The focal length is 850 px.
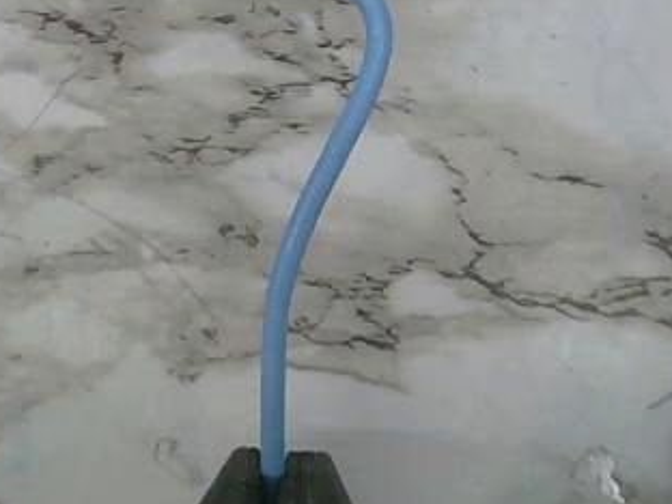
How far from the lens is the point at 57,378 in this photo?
0.568ft

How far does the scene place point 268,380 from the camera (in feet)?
0.55

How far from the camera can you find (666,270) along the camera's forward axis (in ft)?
0.56

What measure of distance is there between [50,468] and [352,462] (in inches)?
2.49

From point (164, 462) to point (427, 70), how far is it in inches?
3.76

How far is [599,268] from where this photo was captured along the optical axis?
17.1cm

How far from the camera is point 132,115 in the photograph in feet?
0.58

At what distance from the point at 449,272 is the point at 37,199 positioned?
86 millimetres

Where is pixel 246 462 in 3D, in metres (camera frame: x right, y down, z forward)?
(-0.014, 0.033, 0.132)

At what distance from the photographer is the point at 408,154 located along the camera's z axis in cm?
17.4

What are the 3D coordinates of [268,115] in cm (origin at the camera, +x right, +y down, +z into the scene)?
(-1.4, -2.7, 17.6)

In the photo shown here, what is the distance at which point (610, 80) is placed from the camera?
0.17 meters

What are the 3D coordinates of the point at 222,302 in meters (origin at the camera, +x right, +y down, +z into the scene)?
(-0.023, 0.011, 0.173)

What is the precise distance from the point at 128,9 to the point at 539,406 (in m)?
0.12

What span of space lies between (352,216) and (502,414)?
0.05 metres

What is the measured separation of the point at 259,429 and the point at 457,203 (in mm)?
61

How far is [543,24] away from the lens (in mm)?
175

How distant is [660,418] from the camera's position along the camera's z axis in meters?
0.17
